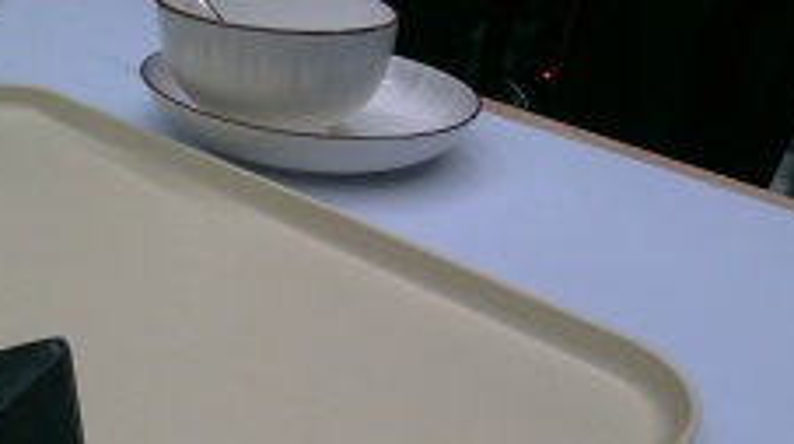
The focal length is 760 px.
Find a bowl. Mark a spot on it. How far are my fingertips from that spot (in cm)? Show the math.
Where the fingertips would meet: pixel (440, 379), depth ≈ 11.2 cm
Bowl: pixel (281, 64), depth ≈ 33.0 cm
Forward = object depth - fingertip depth = 33.0 - 11.2 = 21.8 cm
Right of the fingertips ≈ -5.2 cm
Down from the fingertips ≈ -12.4 cm
Distance = sqrt(forward^2 + right^2 + down^2) = sqrt(21.8^2 + (-5.2)^2 + (-12.4)^2) = 25.6 cm
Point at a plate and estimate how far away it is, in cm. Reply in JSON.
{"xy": [421, 113], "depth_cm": 42.6}
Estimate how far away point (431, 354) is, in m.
0.25
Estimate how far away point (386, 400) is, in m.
0.23
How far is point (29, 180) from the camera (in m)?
0.33
